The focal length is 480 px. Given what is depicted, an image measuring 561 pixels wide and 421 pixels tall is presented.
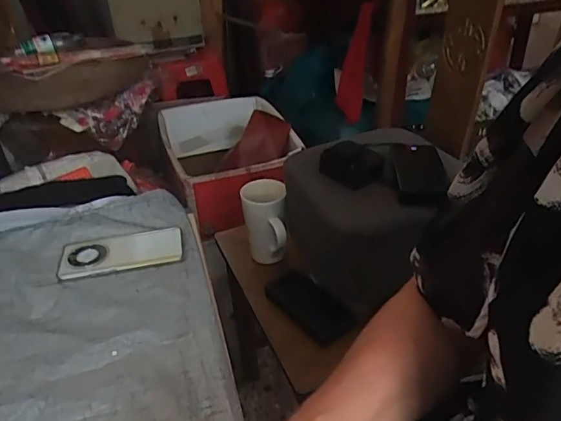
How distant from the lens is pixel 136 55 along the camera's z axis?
1.615 meters

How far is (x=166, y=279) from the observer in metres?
0.609

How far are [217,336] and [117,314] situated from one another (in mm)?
126

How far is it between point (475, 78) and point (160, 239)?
0.562 meters

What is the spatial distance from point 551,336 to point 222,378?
32.7 cm

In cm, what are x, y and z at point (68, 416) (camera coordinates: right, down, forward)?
(-19.6, 19.0, 44.1)

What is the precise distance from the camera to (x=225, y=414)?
17.35 inches

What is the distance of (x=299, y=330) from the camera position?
2.520ft

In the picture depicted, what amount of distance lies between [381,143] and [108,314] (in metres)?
0.518

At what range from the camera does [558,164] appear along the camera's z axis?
0.249 m

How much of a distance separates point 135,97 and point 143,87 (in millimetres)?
42

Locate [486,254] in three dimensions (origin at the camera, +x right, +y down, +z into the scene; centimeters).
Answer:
(14.6, 3.1, 33.8)

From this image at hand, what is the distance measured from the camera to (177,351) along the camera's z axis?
1.666 feet

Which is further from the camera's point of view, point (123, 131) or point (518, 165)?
point (123, 131)

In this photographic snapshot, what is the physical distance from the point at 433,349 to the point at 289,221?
1.674 feet

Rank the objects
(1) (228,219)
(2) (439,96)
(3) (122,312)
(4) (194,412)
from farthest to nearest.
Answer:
(1) (228,219) > (2) (439,96) > (3) (122,312) > (4) (194,412)

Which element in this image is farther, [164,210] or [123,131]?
[123,131]

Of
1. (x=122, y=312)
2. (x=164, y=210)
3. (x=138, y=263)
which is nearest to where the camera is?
(x=122, y=312)

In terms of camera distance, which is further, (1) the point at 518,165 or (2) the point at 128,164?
(2) the point at 128,164

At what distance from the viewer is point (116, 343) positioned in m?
0.517

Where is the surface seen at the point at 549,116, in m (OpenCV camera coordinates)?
(0.160, -0.056, 0.283)

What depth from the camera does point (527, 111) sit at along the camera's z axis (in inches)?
10.91

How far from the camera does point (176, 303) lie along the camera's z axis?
1.855 feet
